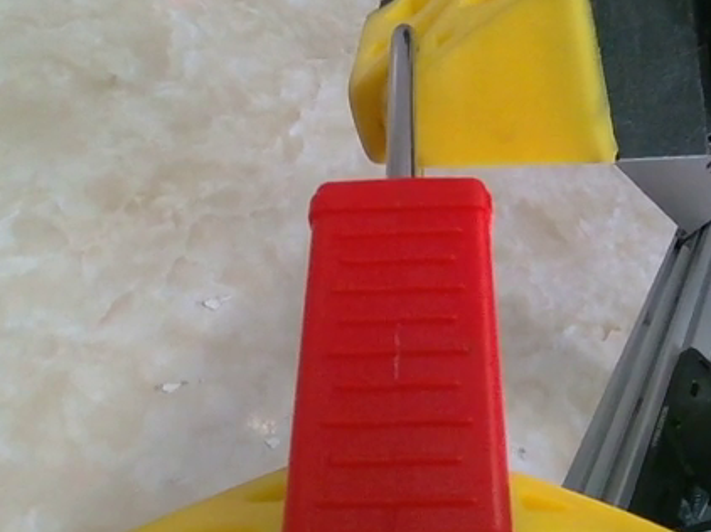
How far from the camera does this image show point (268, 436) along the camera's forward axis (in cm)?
32.3

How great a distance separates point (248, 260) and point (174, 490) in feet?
0.432

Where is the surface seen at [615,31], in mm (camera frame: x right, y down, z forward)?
(44, -40, 109)

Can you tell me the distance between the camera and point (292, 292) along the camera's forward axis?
376mm

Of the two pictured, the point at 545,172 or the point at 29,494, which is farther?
the point at 545,172

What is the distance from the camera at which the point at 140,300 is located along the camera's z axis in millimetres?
332

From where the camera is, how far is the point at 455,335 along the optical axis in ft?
0.209

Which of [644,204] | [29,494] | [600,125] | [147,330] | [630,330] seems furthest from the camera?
[644,204]

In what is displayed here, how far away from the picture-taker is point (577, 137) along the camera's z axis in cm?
11.1

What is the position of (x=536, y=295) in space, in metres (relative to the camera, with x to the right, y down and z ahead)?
(0.131, 0.021, 0.473)

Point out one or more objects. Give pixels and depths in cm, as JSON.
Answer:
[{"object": "shackle", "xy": [401, 105], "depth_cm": 10.2}]

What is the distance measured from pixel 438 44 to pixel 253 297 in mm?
266

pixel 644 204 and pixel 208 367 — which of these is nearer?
pixel 208 367

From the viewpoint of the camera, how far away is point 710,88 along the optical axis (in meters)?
0.139

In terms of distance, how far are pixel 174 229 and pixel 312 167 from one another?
0.112m

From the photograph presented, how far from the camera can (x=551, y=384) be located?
0.431 meters

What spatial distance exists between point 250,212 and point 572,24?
0.305 m

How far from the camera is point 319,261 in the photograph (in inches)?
2.75
